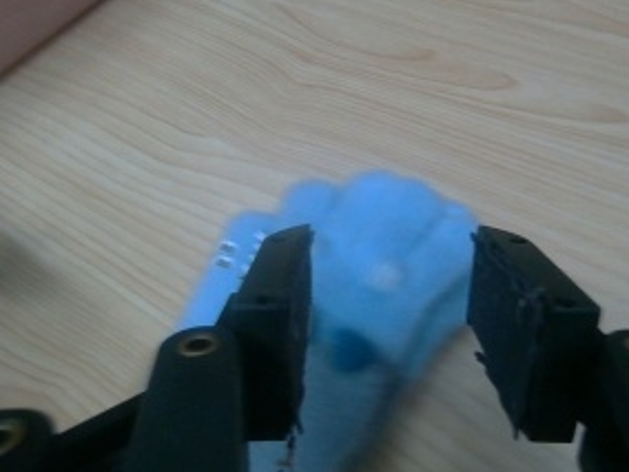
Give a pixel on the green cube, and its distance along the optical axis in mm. Not found.
camera to the spot at (27, 380) distance pls
I need it in mm. Just the number. 174
Can you tell how far the blue gloves located at (386, 255) is from the camera, in mm? Just the number. 149
